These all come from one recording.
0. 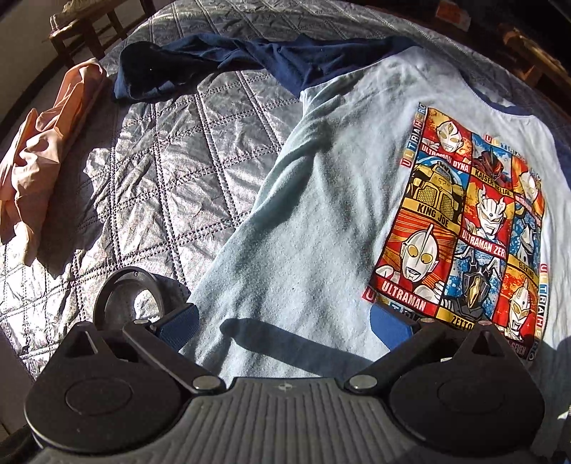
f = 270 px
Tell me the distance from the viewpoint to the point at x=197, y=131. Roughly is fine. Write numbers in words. Twenty-one centimetres.
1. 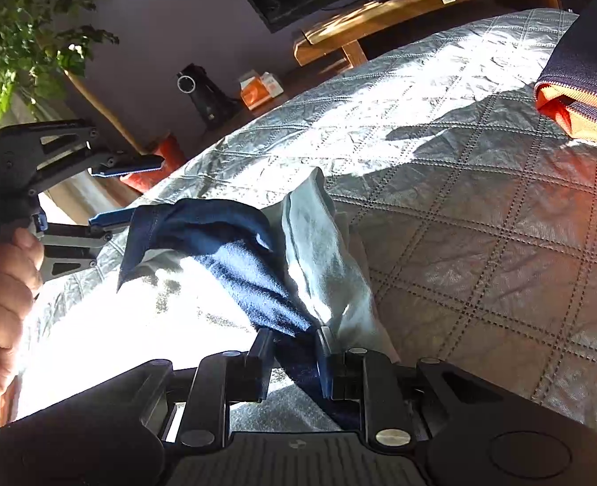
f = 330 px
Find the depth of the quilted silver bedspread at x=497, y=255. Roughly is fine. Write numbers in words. Fifteen centimetres.
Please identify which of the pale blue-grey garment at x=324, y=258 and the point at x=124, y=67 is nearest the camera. The pale blue-grey garment at x=324, y=258.
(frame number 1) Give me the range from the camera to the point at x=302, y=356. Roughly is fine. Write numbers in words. Fourteen centimetres.
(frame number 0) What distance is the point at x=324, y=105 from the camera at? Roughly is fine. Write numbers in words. Twenty-one centimetres.
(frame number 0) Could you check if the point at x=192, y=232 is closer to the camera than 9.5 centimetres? No.
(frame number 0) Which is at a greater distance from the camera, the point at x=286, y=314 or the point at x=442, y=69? The point at x=442, y=69.
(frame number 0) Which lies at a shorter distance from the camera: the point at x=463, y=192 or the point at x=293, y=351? The point at x=293, y=351.
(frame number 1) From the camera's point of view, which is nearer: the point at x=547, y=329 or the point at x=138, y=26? The point at x=547, y=329.
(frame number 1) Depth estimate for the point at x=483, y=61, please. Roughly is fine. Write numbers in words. Twenty-eight centimetres.
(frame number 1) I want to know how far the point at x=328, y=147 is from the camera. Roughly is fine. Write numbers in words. Thirty-one centimetres.
